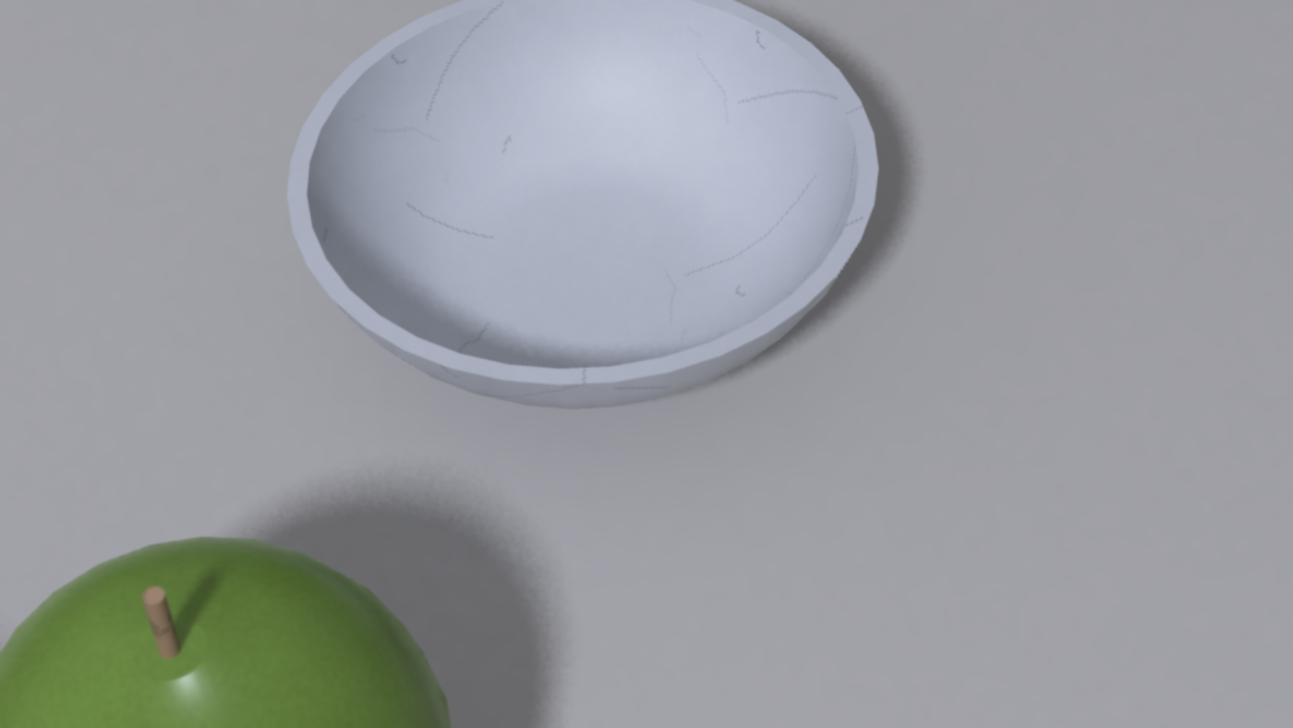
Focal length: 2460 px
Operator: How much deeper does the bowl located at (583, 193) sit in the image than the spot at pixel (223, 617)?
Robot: about 119 mm
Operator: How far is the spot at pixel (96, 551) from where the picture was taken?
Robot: about 360 mm
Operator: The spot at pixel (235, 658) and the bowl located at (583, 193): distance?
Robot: about 142 mm
